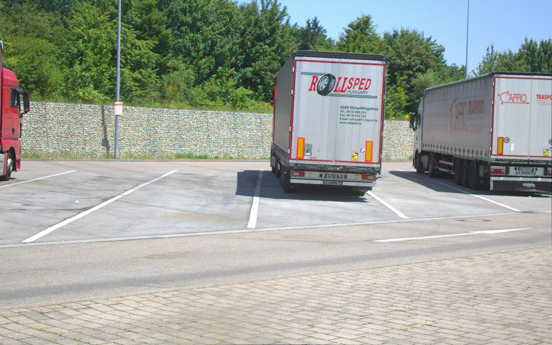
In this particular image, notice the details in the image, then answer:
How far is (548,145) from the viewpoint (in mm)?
31907

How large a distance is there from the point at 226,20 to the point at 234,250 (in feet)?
150

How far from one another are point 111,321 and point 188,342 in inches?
38.4

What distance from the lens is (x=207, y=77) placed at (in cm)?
5670

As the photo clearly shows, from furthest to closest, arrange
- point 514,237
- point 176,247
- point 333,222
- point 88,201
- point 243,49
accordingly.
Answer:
point 243,49, point 88,201, point 333,222, point 514,237, point 176,247

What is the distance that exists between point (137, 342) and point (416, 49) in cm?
6626

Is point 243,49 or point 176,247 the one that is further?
point 243,49

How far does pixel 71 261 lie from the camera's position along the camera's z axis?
12951 mm

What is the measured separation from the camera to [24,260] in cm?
1307

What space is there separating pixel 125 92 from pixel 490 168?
2433 cm

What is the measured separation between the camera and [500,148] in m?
32.0

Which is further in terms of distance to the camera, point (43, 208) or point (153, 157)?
point (153, 157)

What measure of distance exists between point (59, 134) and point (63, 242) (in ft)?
103

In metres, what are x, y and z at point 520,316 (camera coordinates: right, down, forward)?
(2.16, 1.29, 8.64)

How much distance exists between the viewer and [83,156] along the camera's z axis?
4597 cm

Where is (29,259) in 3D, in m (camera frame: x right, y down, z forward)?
(-3.26, 1.19, 13.13)

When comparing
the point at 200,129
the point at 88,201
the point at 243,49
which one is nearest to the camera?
the point at 88,201

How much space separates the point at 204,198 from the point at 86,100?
2578 cm

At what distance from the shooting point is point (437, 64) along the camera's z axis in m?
71.6

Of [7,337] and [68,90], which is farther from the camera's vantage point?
[68,90]

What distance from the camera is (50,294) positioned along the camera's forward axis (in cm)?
989

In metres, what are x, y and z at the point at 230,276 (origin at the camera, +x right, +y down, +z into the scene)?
(-0.51, 1.23, 11.45)

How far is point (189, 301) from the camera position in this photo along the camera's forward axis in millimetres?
8815
